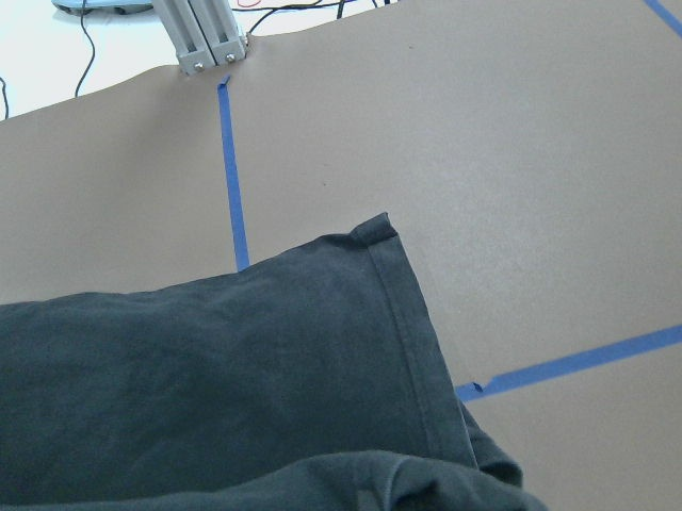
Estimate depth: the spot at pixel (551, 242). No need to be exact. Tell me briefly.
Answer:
In this image, the depth of the spot at pixel (551, 242) is roughly 33 cm.
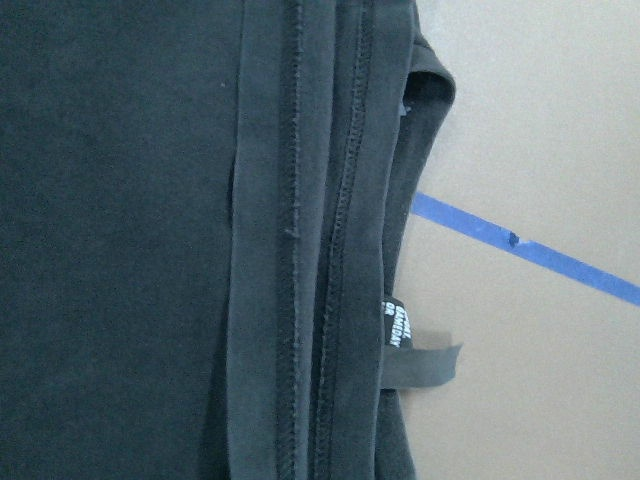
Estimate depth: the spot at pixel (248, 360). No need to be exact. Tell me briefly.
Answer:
In this image, the depth of the spot at pixel (248, 360) is roughly 16 cm.
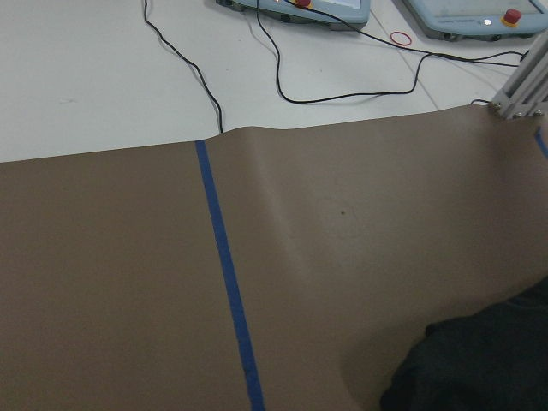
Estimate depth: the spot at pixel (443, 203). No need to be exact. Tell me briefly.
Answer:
In this image, the depth of the spot at pixel (443, 203) is roughly 41 cm.
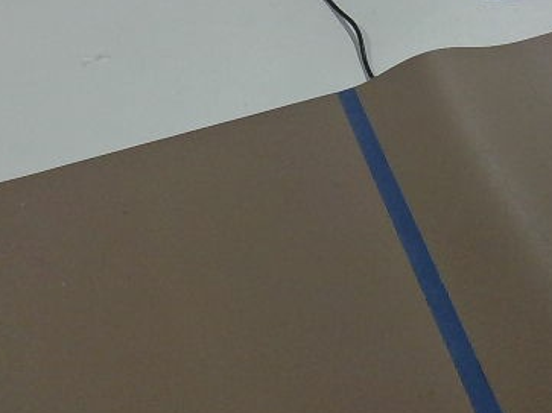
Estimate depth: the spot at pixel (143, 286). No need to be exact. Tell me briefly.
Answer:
In this image, the depth of the spot at pixel (143, 286) is roughly 34 cm.
